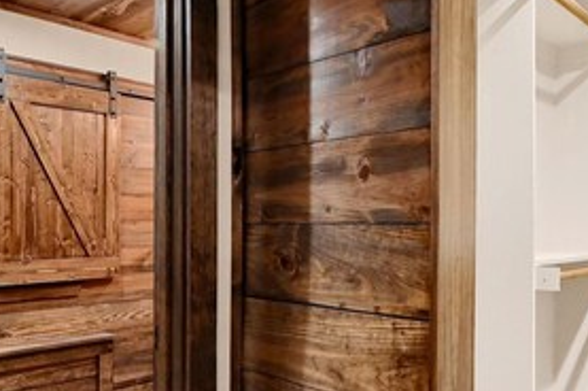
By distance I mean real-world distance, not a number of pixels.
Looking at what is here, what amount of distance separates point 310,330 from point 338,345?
0.28 ft

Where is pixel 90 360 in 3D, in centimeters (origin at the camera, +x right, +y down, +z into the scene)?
(-120, 100, 356)

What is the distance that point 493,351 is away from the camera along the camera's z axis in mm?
2124

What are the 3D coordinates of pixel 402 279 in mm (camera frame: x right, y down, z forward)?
(205, 156, 1014)

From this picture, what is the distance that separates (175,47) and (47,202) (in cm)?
277

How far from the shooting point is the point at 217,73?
4.46ft

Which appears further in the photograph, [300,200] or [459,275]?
[300,200]

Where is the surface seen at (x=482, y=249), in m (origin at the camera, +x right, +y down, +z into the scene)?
(0.77, 0.22, 2.17)

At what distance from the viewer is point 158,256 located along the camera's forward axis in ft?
4.38

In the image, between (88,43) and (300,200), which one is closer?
(300,200)

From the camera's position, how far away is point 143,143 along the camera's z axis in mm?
4215

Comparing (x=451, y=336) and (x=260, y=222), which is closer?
(x=451, y=336)

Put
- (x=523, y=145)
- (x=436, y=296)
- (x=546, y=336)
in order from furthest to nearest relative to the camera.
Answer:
(x=546, y=336) → (x=523, y=145) → (x=436, y=296)

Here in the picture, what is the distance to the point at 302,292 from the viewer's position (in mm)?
1218

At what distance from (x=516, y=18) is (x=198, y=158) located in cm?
149

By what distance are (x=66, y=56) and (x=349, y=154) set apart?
3235mm

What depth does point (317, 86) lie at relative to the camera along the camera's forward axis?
1208mm

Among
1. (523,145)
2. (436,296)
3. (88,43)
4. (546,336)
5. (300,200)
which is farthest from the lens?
(88,43)

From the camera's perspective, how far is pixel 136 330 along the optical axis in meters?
4.12

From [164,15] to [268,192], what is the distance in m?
0.45

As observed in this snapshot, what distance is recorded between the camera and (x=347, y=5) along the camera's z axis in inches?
45.3

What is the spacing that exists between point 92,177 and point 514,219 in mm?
2862

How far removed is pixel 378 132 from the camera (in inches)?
42.3
